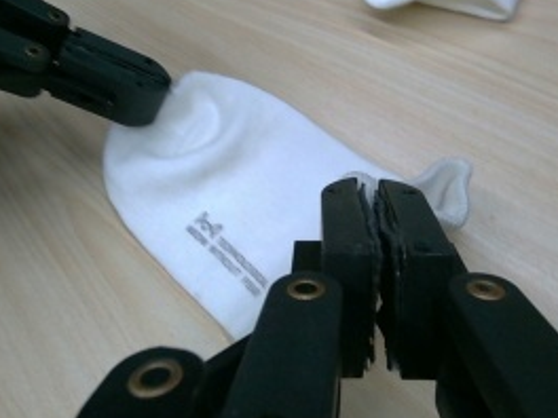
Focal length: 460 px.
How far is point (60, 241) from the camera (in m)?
0.187
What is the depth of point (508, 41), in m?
0.199
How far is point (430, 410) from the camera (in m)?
0.131
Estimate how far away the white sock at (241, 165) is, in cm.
18.5
